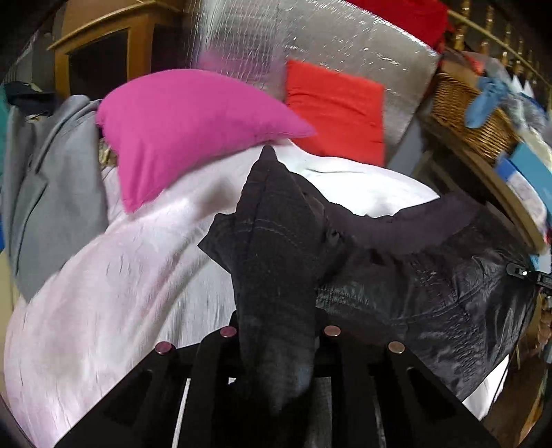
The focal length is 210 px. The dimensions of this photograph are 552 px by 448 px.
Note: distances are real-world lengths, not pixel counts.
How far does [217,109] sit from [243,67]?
1.706ft

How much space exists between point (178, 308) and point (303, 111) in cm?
63.4

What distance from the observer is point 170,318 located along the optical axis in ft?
0.719

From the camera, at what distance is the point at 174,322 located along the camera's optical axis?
0.716ft

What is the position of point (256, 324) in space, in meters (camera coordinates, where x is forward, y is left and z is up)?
(0.073, 0.007, -0.033)

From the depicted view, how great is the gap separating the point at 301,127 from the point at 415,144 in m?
0.851

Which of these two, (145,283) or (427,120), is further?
(427,120)

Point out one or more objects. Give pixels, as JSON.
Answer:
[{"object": "silver foil-like sheet", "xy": [345, 41]}]

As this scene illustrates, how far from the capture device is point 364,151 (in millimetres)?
634

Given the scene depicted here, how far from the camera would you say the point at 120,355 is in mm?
171

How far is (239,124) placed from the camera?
29.2cm

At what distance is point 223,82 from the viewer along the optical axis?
12.13 inches

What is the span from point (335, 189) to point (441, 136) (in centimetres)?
65.2

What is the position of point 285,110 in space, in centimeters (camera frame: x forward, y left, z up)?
(36.4, -1.9, 24.4)

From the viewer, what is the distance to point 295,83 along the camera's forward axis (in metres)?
0.584

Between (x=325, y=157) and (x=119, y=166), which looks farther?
(x=325, y=157)

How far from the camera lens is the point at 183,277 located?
0.855 ft

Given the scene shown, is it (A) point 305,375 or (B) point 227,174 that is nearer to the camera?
(A) point 305,375
